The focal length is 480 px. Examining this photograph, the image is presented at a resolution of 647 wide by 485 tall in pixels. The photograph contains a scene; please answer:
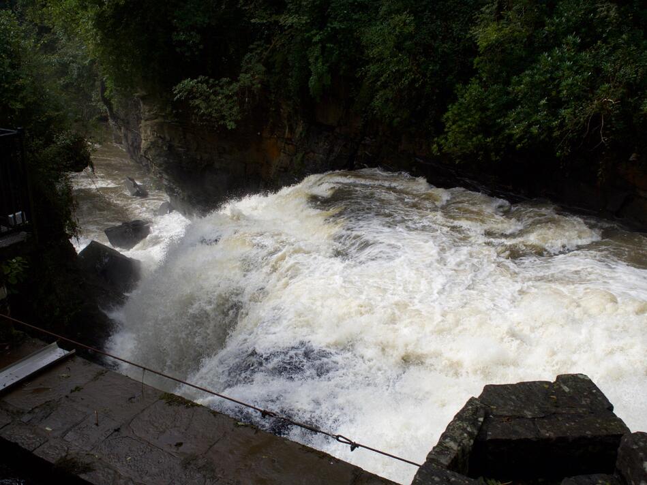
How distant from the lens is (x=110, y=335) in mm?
6555

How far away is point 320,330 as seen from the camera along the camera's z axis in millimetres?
5344

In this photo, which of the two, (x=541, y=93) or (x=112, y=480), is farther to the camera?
(x=541, y=93)

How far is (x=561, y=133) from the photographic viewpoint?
7.25 metres

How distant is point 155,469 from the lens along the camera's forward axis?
2.90 meters

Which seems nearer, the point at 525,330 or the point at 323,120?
the point at 525,330

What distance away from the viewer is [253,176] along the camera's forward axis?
12.6 meters

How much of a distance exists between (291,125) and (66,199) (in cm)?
629

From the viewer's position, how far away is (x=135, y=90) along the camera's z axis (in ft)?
39.5

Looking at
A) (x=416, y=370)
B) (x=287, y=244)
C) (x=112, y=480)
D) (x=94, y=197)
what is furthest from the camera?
(x=94, y=197)

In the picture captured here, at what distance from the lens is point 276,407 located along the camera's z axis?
4.48 meters

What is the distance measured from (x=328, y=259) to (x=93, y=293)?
3.45m

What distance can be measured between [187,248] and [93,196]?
8.25 metres

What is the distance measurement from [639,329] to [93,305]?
654 cm

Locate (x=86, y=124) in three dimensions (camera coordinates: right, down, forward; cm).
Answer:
(-379, -189, 774)

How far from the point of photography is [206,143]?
12.4 metres

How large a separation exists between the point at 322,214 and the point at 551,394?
526 cm

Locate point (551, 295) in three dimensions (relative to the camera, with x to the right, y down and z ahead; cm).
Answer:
(247, 58, 524)

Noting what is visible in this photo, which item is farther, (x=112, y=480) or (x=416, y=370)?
(x=416, y=370)

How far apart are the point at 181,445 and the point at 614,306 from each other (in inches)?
170

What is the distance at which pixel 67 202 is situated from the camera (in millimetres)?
6270

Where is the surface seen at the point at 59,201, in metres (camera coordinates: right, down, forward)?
(-3.32, -0.51, 6.08)

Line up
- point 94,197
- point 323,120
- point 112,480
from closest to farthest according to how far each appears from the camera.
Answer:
point 112,480 → point 323,120 → point 94,197
